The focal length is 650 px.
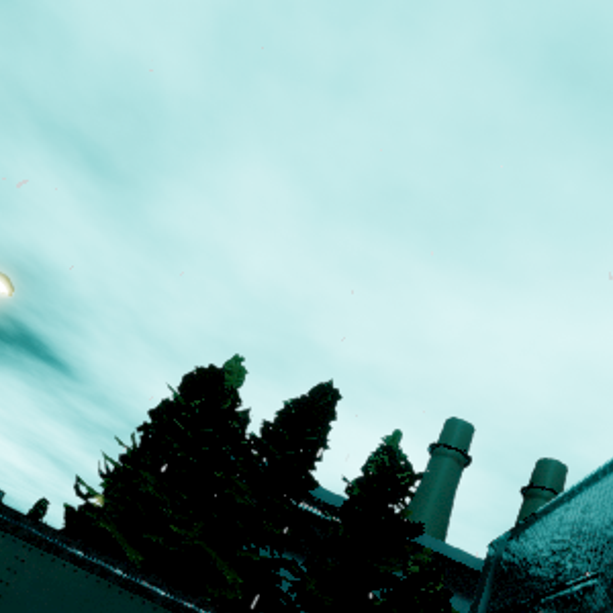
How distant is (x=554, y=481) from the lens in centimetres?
4735

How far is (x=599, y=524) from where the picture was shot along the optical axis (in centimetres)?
1250

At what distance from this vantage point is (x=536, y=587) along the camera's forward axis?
1421 centimetres

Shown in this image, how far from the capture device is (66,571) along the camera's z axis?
17.7ft

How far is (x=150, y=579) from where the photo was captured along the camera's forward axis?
5.44 meters

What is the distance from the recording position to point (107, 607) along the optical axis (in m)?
5.26

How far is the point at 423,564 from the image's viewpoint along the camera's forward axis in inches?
1291

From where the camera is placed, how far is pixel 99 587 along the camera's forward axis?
17.5 ft

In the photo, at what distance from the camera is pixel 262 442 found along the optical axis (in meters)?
22.2
